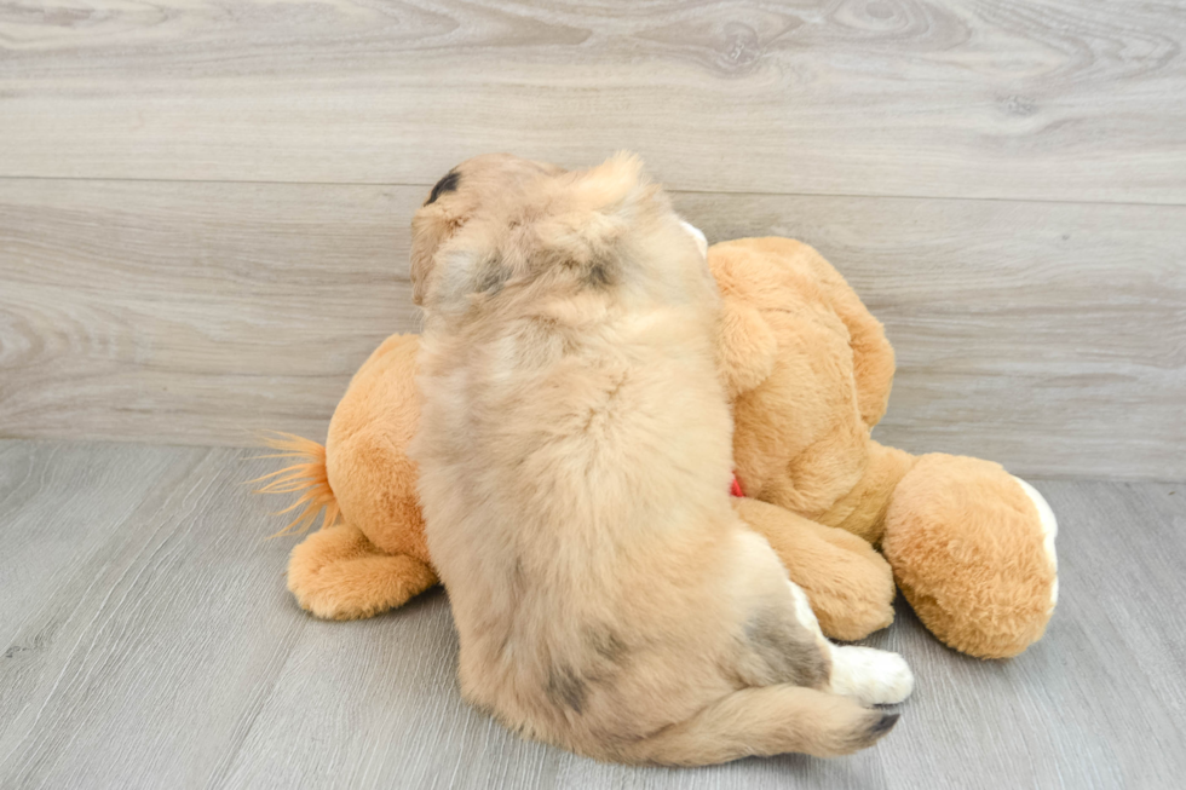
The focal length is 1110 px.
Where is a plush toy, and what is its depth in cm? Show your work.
Location: (776, 456)
Edge pixels: (274, 444), (1042, 499)
Apparent size = sqrt((1042 - 274)^2 + (499 - 444)^2) = 770 px
True size: about 38.0 cm
Distance from the camera = focal length * true size / apparent size = 1110 * 38.0 / 770 = 54.8 cm
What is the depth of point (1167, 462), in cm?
67.9
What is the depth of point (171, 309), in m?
0.690
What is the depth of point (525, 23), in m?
0.586
